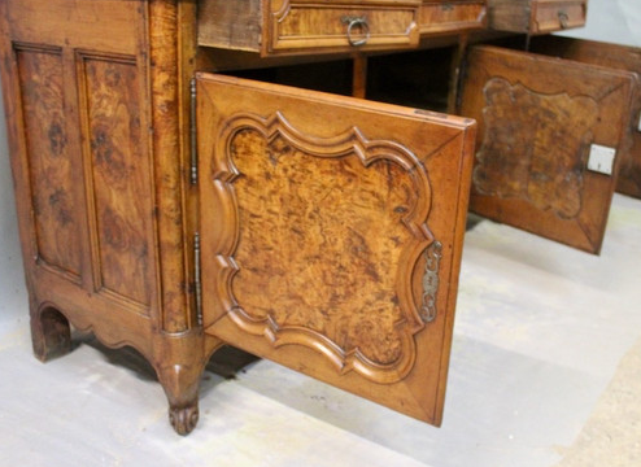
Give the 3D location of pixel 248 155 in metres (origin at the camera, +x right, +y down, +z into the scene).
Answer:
(-0.13, -0.14, 1.30)

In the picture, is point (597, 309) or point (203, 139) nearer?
point (203, 139)

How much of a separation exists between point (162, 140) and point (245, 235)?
23cm

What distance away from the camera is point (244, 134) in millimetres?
1290

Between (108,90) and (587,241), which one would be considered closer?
(108,90)

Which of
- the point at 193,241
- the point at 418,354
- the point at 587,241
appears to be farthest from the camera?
the point at 587,241

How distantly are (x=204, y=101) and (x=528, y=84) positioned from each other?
115 cm

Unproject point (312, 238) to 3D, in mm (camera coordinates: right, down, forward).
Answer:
(-15, 8, 1271)

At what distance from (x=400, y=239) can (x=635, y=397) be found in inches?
36.5

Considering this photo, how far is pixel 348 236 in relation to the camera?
4.03 feet

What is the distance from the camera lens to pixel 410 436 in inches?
62.6

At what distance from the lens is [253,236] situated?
134cm

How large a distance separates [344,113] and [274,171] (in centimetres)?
18

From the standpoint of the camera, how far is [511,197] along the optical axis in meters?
2.24

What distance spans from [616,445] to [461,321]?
1.94 feet

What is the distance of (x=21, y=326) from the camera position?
1.95 meters

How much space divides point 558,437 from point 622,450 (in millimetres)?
126

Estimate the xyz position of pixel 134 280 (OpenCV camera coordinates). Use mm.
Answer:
(-387, 98, 1511)

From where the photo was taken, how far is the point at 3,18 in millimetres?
1516

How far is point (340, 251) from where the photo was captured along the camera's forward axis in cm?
125

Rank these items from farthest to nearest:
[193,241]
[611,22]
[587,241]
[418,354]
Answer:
[611,22] > [587,241] > [193,241] > [418,354]

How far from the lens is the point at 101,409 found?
163cm

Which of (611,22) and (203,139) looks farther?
(611,22)
